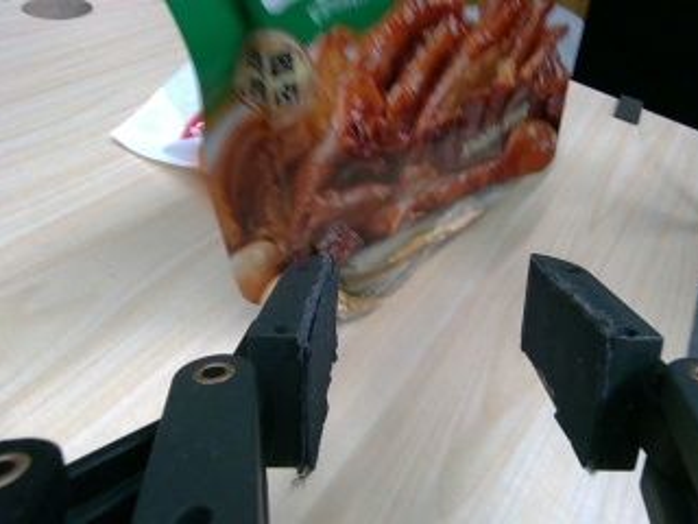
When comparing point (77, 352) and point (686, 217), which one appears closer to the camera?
point (77, 352)

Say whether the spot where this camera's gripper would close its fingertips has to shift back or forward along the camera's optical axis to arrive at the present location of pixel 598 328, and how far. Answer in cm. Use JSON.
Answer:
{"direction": "back", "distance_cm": 3.9}

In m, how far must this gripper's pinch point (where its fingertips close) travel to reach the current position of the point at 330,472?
0.095

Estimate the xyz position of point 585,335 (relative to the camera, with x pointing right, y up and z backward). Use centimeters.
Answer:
(4.0, -1.3, -7.8)

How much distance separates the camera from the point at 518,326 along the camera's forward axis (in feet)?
0.731

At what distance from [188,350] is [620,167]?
31.1 centimetres

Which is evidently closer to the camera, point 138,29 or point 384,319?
point 384,319

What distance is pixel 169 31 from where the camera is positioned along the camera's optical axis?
40.1cm

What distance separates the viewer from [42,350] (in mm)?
197

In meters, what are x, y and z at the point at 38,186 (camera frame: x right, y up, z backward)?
(-0.162, 0.039, -0.261)

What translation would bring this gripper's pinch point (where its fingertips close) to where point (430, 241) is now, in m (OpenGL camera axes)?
(0.022, 0.018, -0.128)

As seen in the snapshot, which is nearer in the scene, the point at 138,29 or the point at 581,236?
the point at 581,236

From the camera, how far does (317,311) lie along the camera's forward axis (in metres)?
0.087

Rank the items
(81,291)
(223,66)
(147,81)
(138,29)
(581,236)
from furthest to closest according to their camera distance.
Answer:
(138,29) > (147,81) > (581,236) > (81,291) > (223,66)

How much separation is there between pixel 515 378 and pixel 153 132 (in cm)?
25.3

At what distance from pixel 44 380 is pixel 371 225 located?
0.140 meters

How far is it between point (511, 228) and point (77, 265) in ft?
0.738

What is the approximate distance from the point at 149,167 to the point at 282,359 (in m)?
0.239

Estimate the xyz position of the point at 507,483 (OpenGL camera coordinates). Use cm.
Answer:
(6.0, -8.3, -17.3)

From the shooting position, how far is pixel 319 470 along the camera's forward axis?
0.172 meters

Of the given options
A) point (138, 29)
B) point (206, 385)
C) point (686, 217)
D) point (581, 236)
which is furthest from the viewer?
point (138, 29)

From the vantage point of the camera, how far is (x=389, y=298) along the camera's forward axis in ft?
0.750

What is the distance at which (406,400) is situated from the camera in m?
0.193

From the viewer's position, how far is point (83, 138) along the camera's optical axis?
0.961ft

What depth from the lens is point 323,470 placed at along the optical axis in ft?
0.565

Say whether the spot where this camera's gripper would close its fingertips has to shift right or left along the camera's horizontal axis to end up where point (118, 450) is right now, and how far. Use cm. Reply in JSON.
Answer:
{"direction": "left", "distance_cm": 5.0}

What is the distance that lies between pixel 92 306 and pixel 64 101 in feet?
0.572
